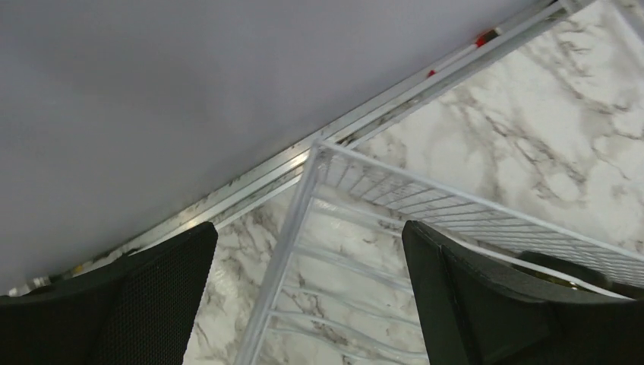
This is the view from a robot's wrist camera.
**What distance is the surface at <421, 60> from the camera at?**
35.8 cm

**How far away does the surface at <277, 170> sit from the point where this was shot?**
35.1 cm

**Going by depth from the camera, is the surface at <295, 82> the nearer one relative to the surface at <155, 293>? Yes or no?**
no

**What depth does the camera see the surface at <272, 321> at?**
32.3 cm

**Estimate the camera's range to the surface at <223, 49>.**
16.3 cm

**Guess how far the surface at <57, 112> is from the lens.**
14.0 cm

